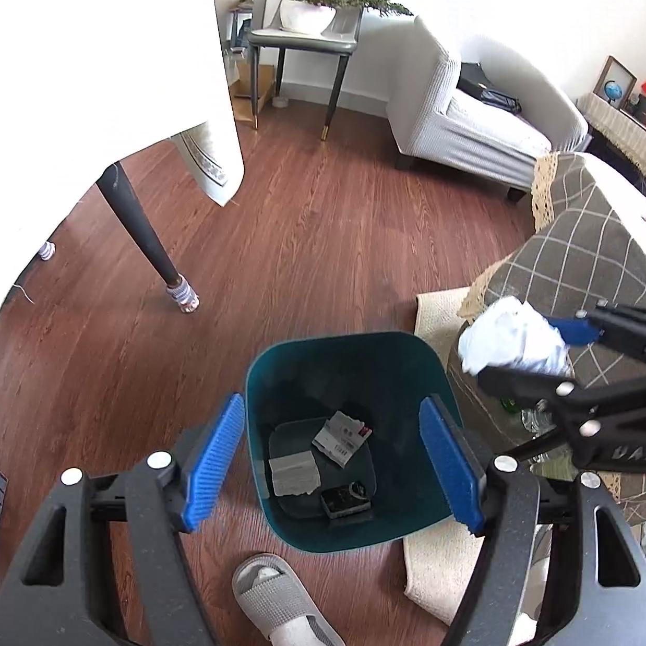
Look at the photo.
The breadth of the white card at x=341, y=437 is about 7.6cm.
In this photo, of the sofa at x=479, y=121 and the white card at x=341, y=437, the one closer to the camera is the white card.
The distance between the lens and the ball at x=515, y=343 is 14.4cm.
